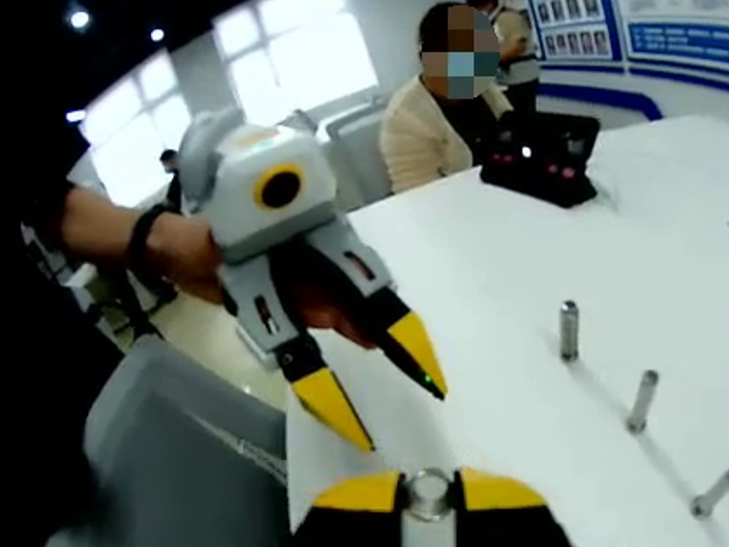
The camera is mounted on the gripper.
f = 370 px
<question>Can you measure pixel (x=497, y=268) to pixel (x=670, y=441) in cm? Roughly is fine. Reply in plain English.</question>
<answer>Just about 27 cm.</answer>
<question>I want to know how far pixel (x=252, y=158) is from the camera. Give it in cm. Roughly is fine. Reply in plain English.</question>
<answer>It's 17 cm away.</answer>
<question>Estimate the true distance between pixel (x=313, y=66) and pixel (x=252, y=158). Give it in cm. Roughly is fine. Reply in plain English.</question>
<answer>436 cm</answer>
